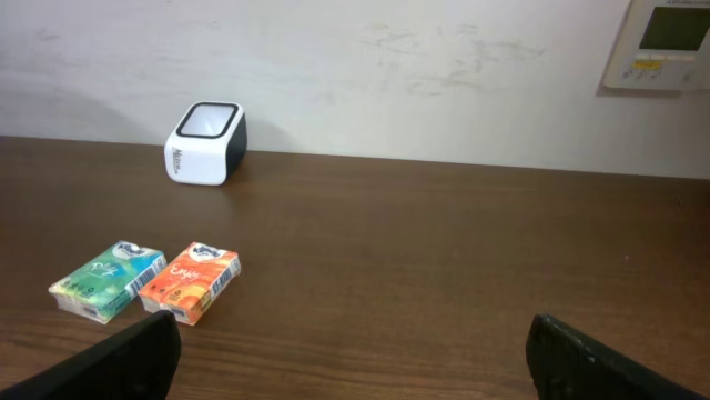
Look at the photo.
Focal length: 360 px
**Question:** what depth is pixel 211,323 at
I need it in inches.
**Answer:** 12.0

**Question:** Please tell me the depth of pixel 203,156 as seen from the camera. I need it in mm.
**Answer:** 496

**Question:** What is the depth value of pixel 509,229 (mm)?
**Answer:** 450

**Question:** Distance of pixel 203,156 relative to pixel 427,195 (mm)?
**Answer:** 319

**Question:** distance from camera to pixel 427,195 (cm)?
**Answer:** 51.9

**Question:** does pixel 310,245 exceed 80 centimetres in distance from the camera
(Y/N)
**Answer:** N

